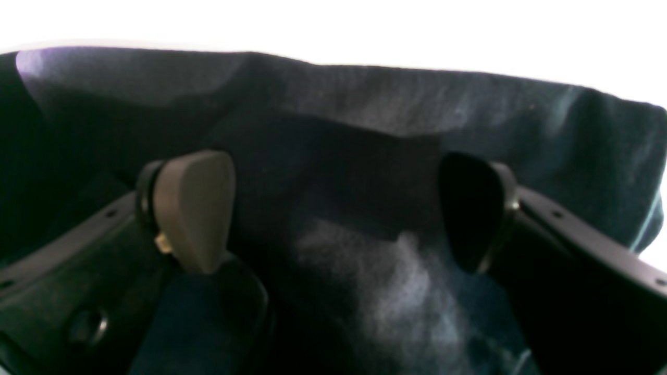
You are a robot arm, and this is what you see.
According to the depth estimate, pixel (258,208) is 89 mm from the camera.
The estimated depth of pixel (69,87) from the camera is 87 mm.
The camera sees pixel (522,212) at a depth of 64 mm.
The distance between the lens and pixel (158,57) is 87 mm.
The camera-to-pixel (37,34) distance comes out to 113 mm.
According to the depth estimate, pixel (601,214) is 88 mm from the camera.
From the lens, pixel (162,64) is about 87 mm away.
